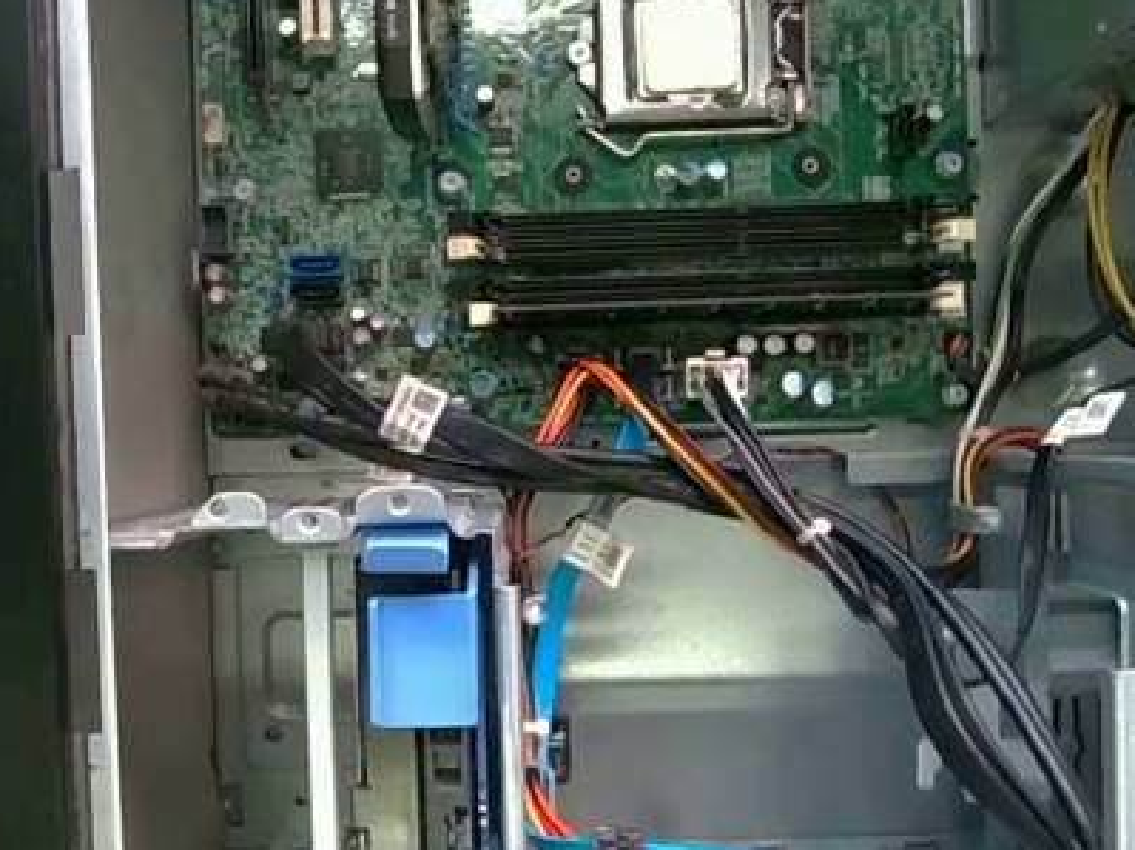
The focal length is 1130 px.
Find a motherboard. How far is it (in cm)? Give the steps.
Location: (578, 52)
Edges: (200, 98), (965, 98)
Size in pixels = 965 − 200 = 765 px
True size ≈ 24.3 cm
Distance from the camera = focal length × true size / size in pixels = 1130 × 24.3 / 765 = 35.9 cm
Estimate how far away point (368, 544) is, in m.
0.218
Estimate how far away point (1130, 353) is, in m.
0.358
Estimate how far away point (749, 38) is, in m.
0.349
